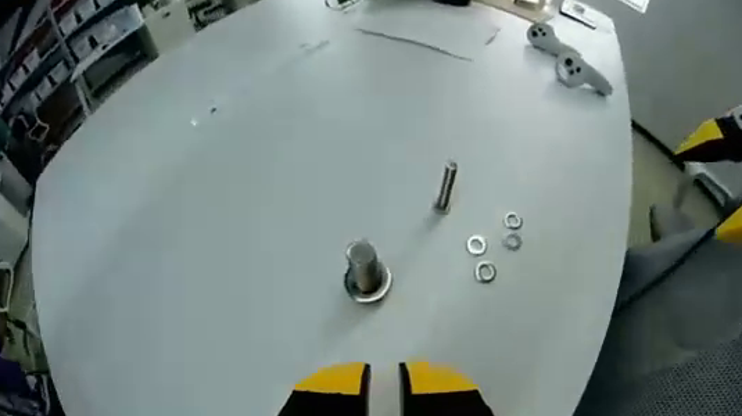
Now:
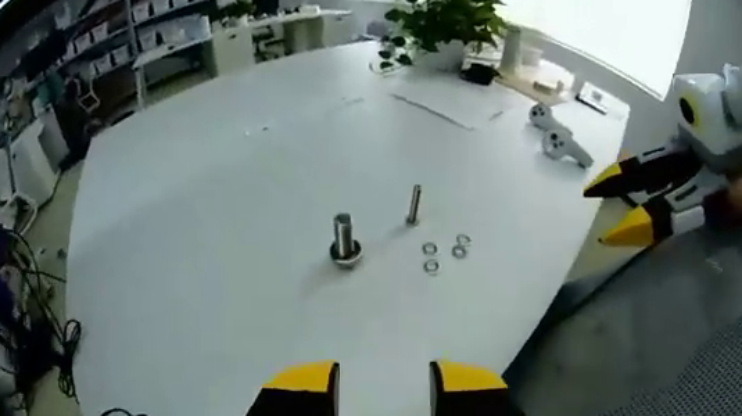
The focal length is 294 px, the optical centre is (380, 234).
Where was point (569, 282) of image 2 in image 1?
[626, 248]
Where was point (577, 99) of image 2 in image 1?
[561, 13]
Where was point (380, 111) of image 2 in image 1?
[352, 53]
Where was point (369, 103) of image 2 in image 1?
[335, 45]
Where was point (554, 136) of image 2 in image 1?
[568, 62]
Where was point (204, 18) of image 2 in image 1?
[133, 7]
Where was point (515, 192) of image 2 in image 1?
[547, 137]
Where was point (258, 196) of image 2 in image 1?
[221, 210]
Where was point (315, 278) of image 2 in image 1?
[333, 326]
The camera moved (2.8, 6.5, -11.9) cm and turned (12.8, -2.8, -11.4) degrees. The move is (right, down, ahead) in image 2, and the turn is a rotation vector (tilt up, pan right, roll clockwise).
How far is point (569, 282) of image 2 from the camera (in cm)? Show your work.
Match in image 1: (626, 248)
Lens distortion: too large to triangulate
Estimated depth ≈ 35.1 cm
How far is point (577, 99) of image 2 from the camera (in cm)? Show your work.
Match in image 1: (561, 13)
Lens distortion: too large to triangulate
Estimated depth ≈ 96.3 cm
